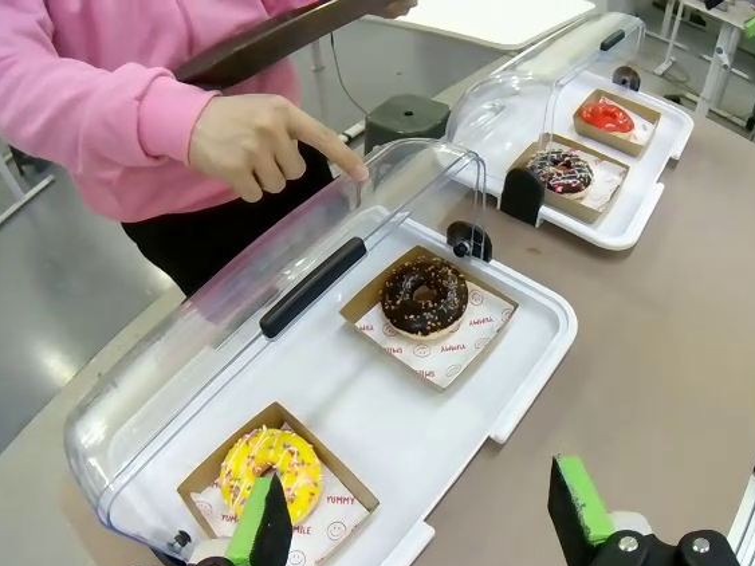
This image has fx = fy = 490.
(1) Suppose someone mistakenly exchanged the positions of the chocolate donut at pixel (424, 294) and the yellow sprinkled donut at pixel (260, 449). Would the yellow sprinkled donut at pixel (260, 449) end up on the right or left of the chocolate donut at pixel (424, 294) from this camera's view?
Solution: Right.
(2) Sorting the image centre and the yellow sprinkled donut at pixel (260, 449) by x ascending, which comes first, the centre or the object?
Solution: The object.
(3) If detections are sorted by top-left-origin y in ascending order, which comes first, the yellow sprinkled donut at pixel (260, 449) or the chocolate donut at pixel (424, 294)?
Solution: The chocolate donut.
